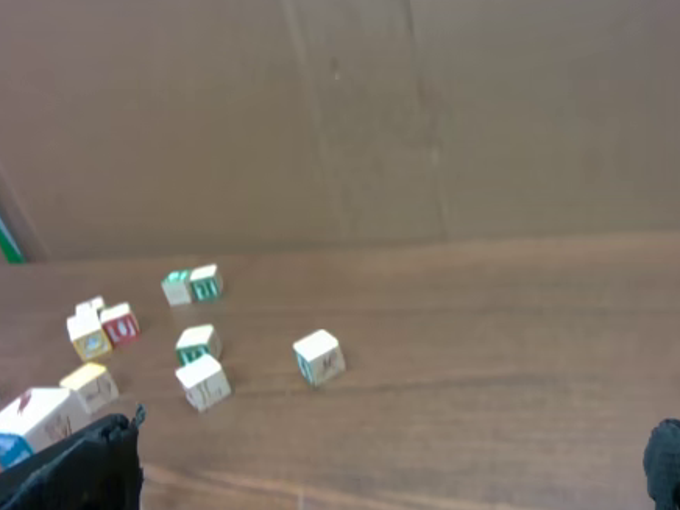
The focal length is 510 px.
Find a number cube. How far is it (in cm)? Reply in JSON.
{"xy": [117, 317], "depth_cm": 54.7}
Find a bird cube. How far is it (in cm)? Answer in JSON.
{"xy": [318, 348], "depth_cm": 41.9}
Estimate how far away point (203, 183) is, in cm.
73.1
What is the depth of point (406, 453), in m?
0.340
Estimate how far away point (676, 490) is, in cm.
8.5
